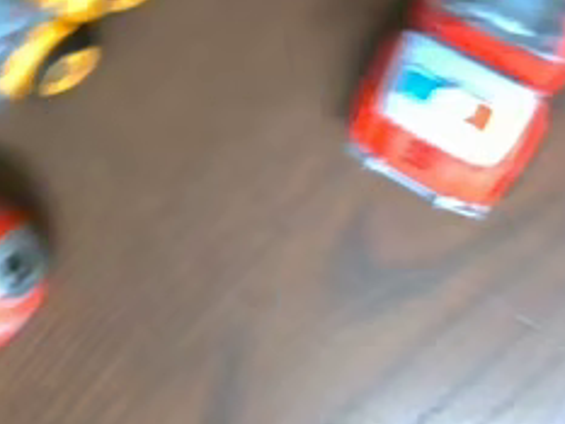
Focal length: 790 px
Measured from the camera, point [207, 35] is 0.314 meters away.
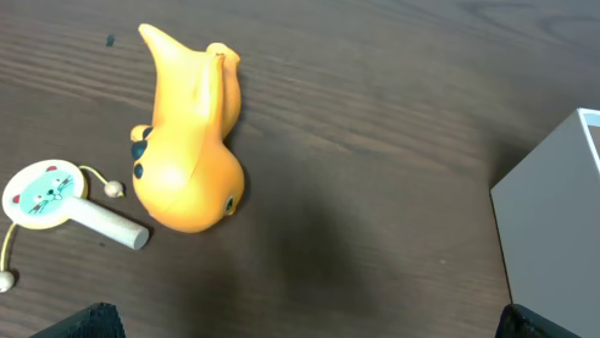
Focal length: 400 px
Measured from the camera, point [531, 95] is 0.397 meters away.
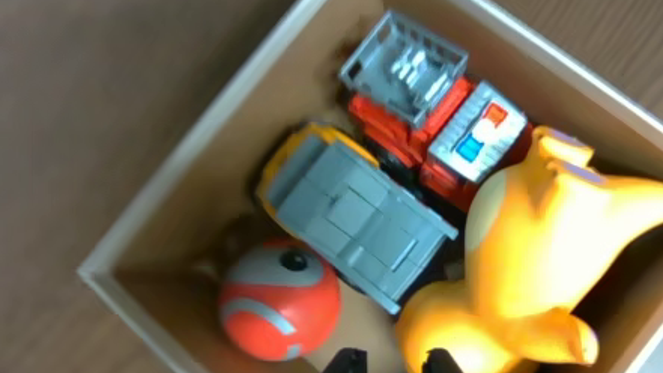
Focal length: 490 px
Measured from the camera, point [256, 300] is 0.219 meters away.
